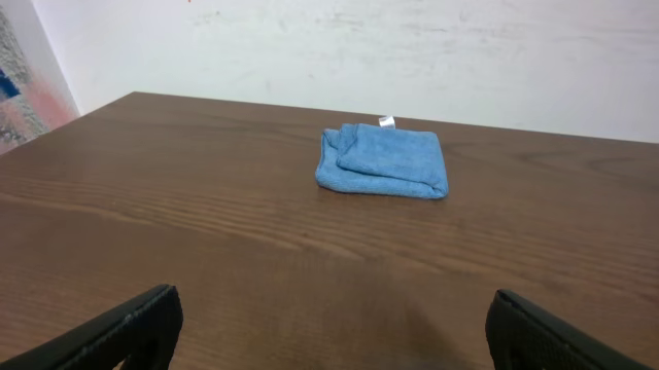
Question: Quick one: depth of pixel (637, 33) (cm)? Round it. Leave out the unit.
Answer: 49

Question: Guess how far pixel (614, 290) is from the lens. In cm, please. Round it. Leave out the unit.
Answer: 29

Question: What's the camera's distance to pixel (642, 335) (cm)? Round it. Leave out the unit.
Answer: 26

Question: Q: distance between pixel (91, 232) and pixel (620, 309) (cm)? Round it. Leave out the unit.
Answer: 50

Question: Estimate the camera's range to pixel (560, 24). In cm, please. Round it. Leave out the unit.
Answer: 50

